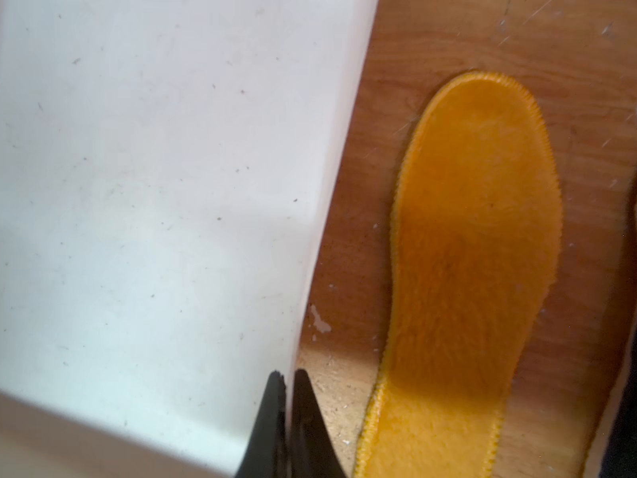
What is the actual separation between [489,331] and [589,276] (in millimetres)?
55

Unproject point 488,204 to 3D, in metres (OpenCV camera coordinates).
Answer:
(0.085, -0.017, 0.147)

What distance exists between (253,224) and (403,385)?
4.31 inches

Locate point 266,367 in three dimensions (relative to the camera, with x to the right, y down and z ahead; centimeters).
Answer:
(-2.7, 6.2, 13.7)

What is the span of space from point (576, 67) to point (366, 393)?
195 millimetres

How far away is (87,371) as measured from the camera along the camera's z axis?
0.381 feet

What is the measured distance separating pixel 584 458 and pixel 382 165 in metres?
0.164

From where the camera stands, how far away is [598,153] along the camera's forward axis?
0.154 meters

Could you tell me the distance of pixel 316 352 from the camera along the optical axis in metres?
0.147

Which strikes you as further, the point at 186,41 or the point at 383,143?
the point at 383,143

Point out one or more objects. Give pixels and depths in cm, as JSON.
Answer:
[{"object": "amber insole", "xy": [473, 247], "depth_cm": 14.7}]

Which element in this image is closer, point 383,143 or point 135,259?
point 135,259

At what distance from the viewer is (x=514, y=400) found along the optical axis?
148 millimetres

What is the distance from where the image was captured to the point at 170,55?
0.394 ft

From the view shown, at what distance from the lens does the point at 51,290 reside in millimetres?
117

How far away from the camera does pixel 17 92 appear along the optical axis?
0.379 ft

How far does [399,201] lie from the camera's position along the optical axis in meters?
0.147

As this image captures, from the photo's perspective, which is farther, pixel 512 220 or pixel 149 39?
pixel 512 220
